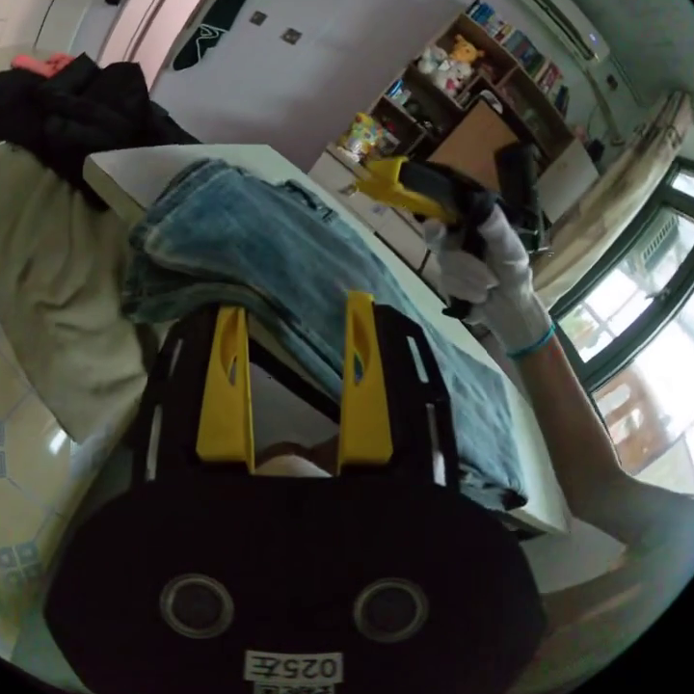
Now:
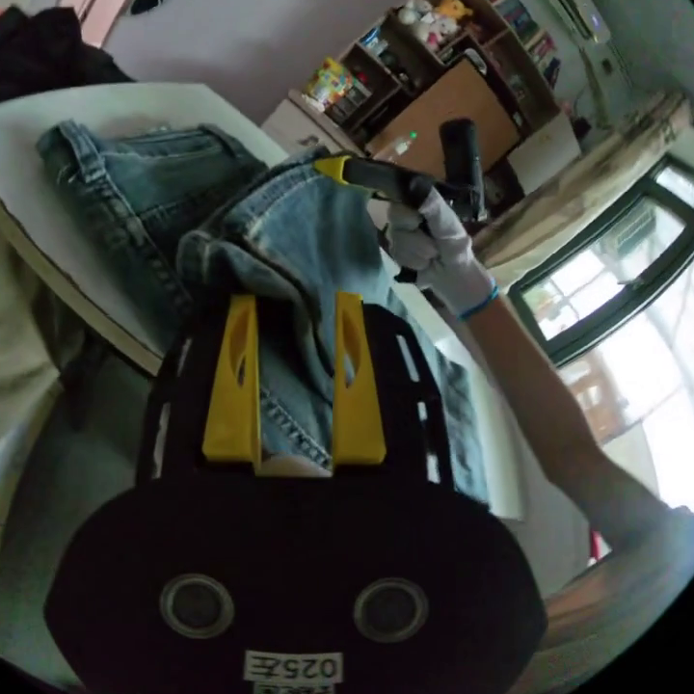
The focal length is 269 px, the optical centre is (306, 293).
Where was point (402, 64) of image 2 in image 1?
[425, 112]
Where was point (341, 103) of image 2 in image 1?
[374, 153]
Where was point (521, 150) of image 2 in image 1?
[543, 181]
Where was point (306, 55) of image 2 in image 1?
[339, 110]
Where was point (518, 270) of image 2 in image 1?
[550, 297]
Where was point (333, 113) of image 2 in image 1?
[366, 163]
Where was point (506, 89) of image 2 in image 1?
[522, 124]
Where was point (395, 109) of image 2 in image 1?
[423, 155]
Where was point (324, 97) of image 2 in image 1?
[357, 148]
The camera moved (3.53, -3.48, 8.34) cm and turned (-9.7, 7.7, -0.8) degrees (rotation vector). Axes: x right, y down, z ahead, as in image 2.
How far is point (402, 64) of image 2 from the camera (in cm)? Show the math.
Same point in image 1: (425, 112)
Lens distortion: too large to triangulate
Depth by eye ≈ 102.1 cm
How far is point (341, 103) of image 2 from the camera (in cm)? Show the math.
Same point in image 1: (374, 153)
Lens distortion: too large to triangulate
Depth by eye ≈ 119.1 cm
